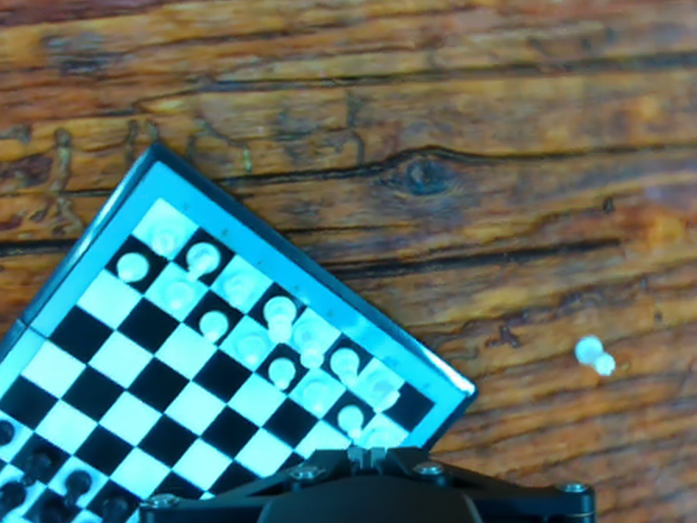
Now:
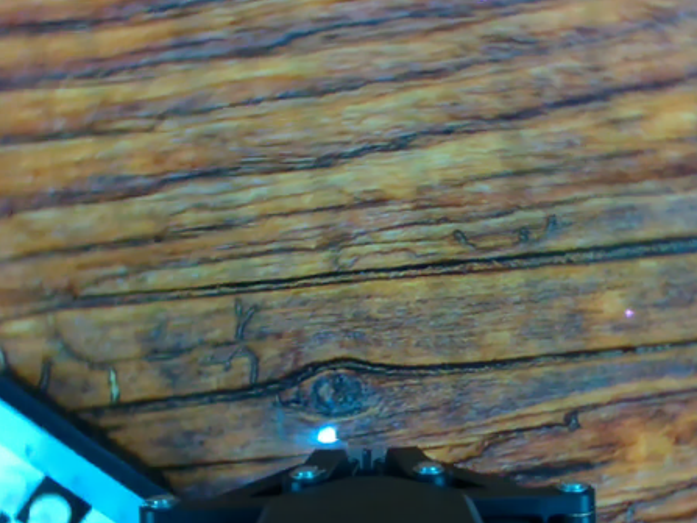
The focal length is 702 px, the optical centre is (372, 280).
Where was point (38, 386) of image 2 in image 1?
[185, 157]
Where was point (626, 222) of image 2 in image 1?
[666, 36]
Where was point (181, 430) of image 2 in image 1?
[300, 200]
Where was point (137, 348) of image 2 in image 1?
[267, 130]
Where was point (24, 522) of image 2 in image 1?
[180, 264]
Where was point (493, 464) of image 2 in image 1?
[545, 239]
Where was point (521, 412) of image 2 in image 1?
[570, 198]
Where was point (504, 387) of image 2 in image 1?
[558, 176]
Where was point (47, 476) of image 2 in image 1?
[201, 228]
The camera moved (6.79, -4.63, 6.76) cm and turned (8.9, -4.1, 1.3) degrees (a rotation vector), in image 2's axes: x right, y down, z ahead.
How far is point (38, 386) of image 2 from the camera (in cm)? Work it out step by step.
In image 1: (185, 157)
Lens distortion: small
Without the rotation = (185, 157) rotated by (-8.9, 4.1, -1.3) degrees = (239, 272)
Disparity in x = 239 − 38 = 201 px
Pixels from centre = 239 − 372 = -133 px
Depth = (focal length × move right − pixels from centre × move ahead) ÷ disparity = (702 × 6.79 − (-133) × 6.76) ÷ 201 = (4766.58 − (-899.08)) ÷ 201 = 5665.66 ÷ 201 = 28.2 cm
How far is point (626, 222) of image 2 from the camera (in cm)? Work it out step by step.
In image 1: (666, 36)
Lens distortion: small
Without the rotation = (666, 36) rotated by (-8.9, 4.1, -1.3) degrees = (709, 140)
Disparity in x = 709 − 626 = 83 px
Pixels from centre = 709 − 372 = 337 px
Depth = (focal length × move right − pixels from centre × move ahead) ÷ disparity = (702 × 6.79 − 337 × 6.76) ÷ 83 = (4766.58 − 2278.12) ÷ 83 = 2488.46 ÷ 83 = 30.0 cm
